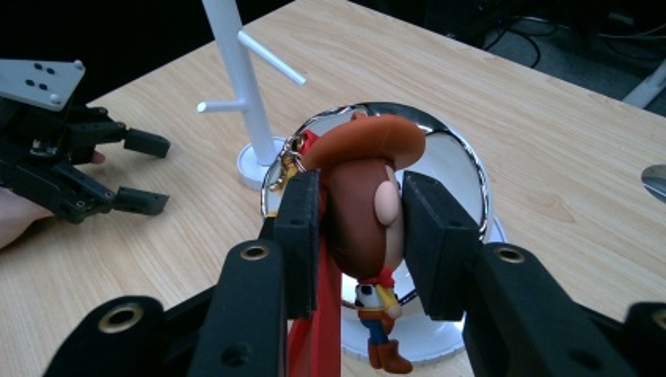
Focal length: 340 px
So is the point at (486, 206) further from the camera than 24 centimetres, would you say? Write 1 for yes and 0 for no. 0
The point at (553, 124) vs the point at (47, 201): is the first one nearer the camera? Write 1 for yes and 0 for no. 0
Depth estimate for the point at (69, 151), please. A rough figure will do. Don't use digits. Twenty-eight centimetres
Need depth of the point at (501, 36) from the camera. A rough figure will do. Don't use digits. One hundred fifty-three centimetres
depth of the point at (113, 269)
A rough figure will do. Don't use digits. Twenty-eight centimetres
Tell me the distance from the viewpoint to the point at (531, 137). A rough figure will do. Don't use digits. Thirty-three centimetres
